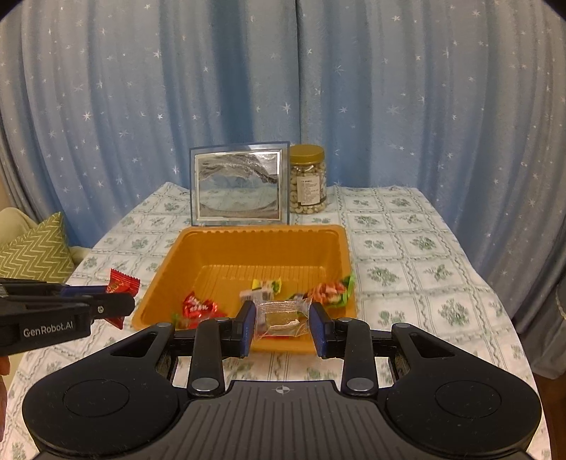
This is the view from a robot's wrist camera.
depth at the orange plastic tray at (x=263, y=233) = 0.417 m
proximity winner the red packet at (x=122, y=281) vs the small red candy at (x=198, y=308) = the red packet
the yellow candy at (x=265, y=285) range from camera = 0.393 m
farther-by point (x=67, y=194) vs point (x=127, y=223) = 0.239 m
point (x=129, y=366) vs point (x=319, y=235) nearer = point (x=129, y=366)
